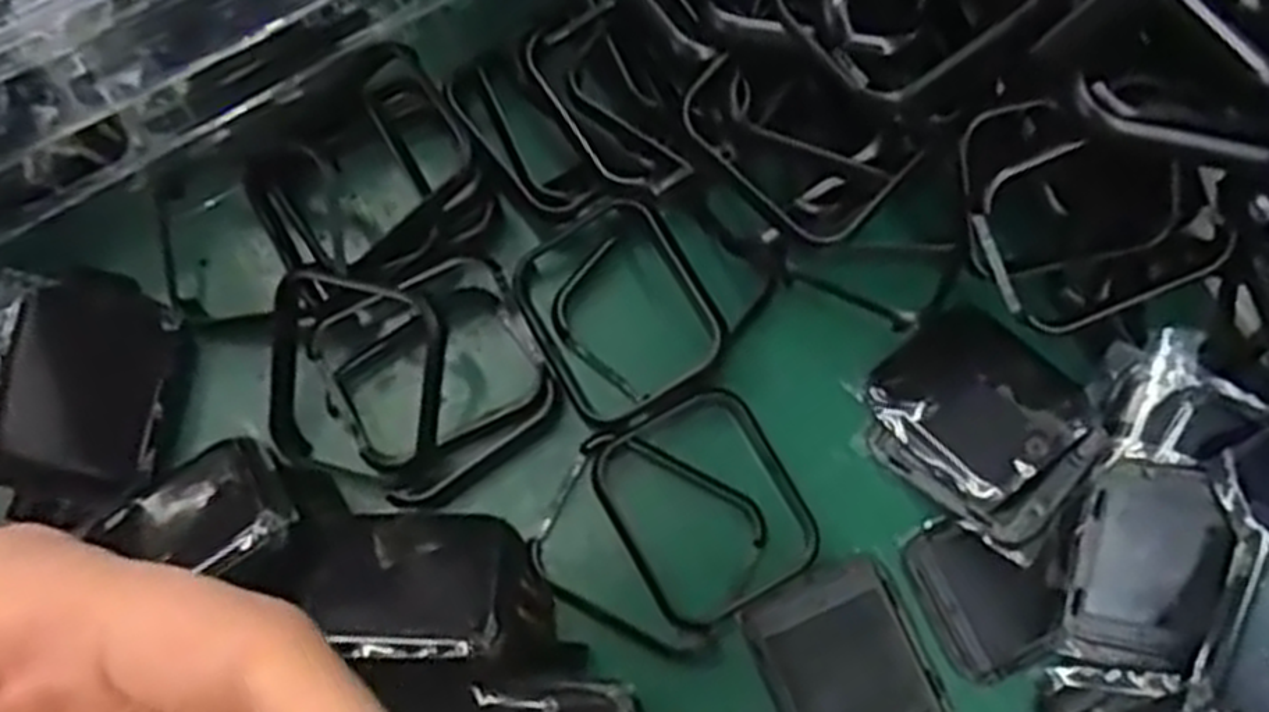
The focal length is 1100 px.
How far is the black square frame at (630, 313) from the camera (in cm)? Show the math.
Edge pixels: (566, 229), (668, 392)
True size ≈ 4.2 cm
Size in the image = √((668 − 566)² + (392 − 229)²) = 192 px
Distance = focal length × true size / size in the image = 1100 × 4.2 / 192 = 24.1 cm
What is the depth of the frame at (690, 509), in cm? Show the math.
Edge pixels: (651, 417), (756, 596)
True size ≈ 4.4 cm
Size in the image = √((756 − 651)² + (596 − 417)²) = 208 px
Distance = focal length × true size / size in the image = 1100 × 4.4 / 208 = 23.3 cm
